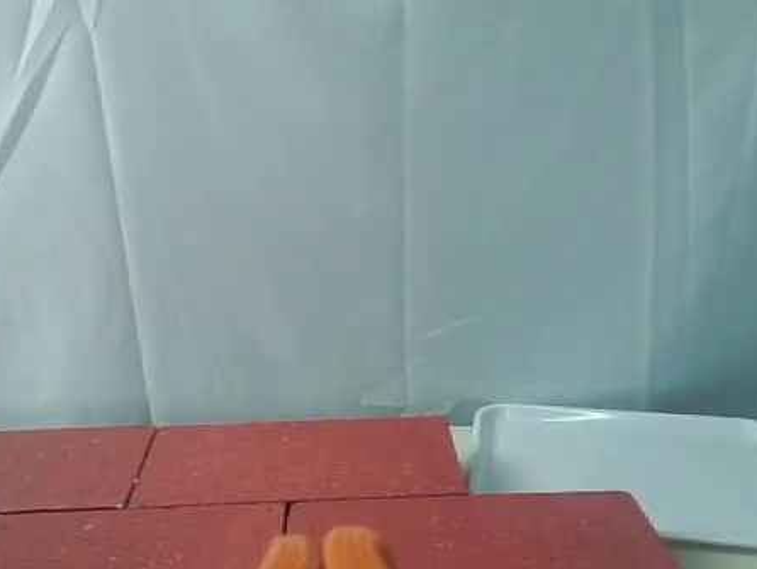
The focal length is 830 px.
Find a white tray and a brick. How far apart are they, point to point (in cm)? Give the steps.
White tray: at (723, 483), depth ≈ 67.3 cm
Brick: at (330, 457), depth ≈ 63.5 cm
Difference in the image plane ≈ 31.5 cm
Depth difference = 67.3 - 63.5 = 3.8 cm
Total distance = √(difference in the image plane² + depth difference²) = √(31.5² + 3.8²) = 31.7 cm
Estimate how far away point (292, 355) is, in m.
0.778
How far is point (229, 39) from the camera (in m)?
0.664
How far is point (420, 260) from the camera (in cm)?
73.8
